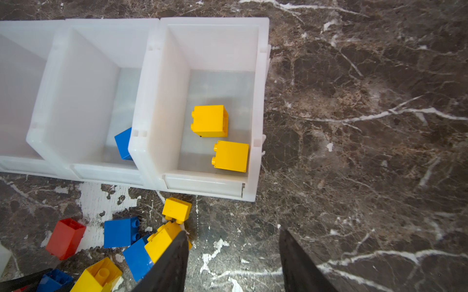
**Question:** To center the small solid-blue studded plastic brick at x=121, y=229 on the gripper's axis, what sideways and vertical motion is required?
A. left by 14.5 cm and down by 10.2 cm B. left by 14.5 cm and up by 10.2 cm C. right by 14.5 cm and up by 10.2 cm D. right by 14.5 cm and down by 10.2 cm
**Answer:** A. left by 14.5 cm and down by 10.2 cm

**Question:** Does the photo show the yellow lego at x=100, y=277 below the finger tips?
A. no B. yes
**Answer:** B. yes

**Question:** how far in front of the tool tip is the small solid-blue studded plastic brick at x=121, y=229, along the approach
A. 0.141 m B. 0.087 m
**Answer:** B. 0.087 m

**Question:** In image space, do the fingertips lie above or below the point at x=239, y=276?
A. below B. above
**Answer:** B. above

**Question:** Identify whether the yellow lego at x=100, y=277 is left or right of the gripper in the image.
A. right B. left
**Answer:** B. left

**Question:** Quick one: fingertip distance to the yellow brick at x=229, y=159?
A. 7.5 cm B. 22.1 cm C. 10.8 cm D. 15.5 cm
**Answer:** C. 10.8 cm

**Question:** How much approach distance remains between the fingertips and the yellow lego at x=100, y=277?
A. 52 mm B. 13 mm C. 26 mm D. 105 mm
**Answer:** A. 52 mm

